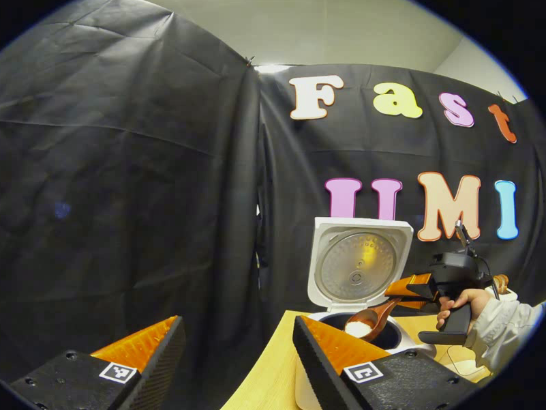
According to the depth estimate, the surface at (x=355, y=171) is 91 centimeters from the camera.
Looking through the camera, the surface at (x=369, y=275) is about 46 centimeters away.
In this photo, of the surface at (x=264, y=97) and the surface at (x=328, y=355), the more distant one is the surface at (x=264, y=97).
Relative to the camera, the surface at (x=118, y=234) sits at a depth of 36 centimeters.
